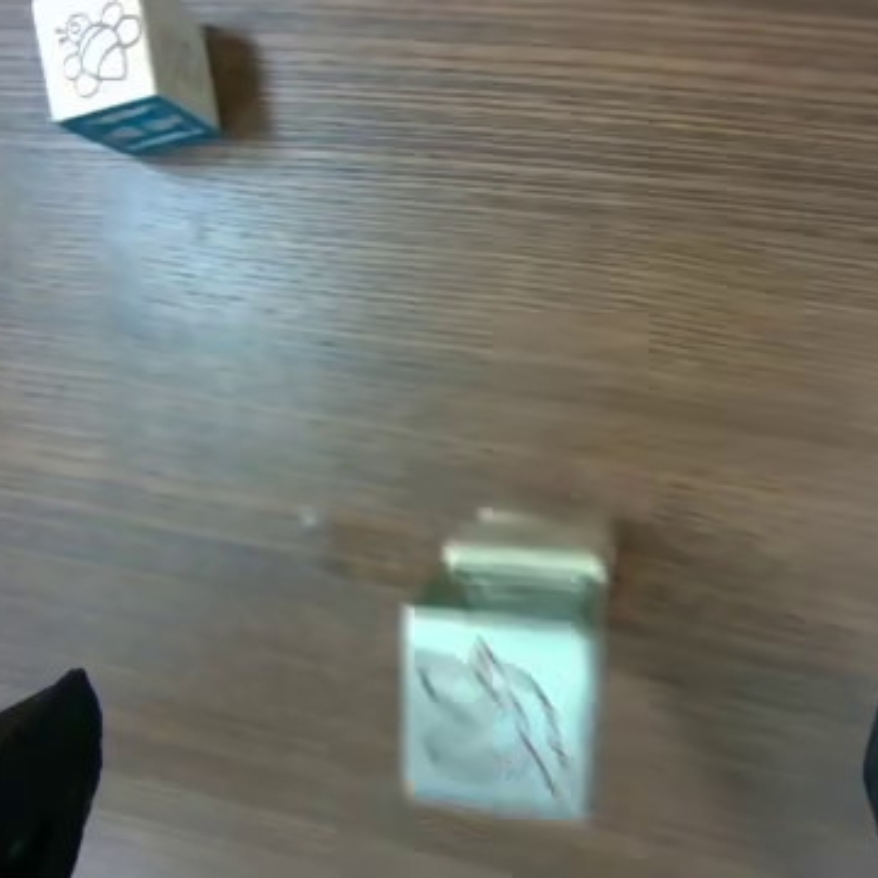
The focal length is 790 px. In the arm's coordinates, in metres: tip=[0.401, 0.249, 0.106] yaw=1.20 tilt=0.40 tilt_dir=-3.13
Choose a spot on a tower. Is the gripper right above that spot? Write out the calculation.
Tower: pixel (493, 696)
Where the gripper would land: (511, 656)
Gap right in the picture ≈ -0.003 m
Gap up in the picture ≈ -0.006 m
Picture right, in the arm's axes = (cos(yaw), sin(yaw)) = (cos(1.20), sin(1.20)) = (0.362, 0.932)
Picture up, in the arm's axes = (-sin(yaw), cos(yaw)) = (-0.932, 0.362)
Move = gap right × picture right + gap up × picture up = -0.003 × (0.362, 0.932) + (-0.006) × (-0.932, 0.362) = (0.005, -0.005) m
New position = tip + move = (0.401, 0.249) + (0.005, -0.005) = (0.406, 0.244) m
Length of the move = √(0.005² + (-0.005)²) = 0.007 m
Lined up (within 0.02 m)? 0.007 < 0.02, so yes
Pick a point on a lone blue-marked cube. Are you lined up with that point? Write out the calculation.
Lone blue-marked cube: pixel (130, 71)
Where the gripper would land: (511, 656)
Gap right in the picture ≈ -0.102 m
Gap up in the picture ≈ 0.116 m
Picture right, in the arm's axes = (cos(yaw), sin(yaw)) = (cos(1.20), sin(1.20)) = (0.362, 0.932)
Picture up, in the arm's axes = (-sin(yaw), cos(yaw)) = (-0.932, 0.362)
Move = gap right × picture right + gap up × picture up = -0.102 × (0.362, 0.932) + 0.116 × (-0.932, 0.362) = (-0.145, -0.053) m
New position = tip + move = (0.401, 0.249) + (-0.145, -0.053) = (0.256, 0.196) m
Length of the move = √((-0.145)² + (-0.053)²) = 0.154 m
Lined up (within 0.02 m)? 0.154 ≥ 0.02, so no
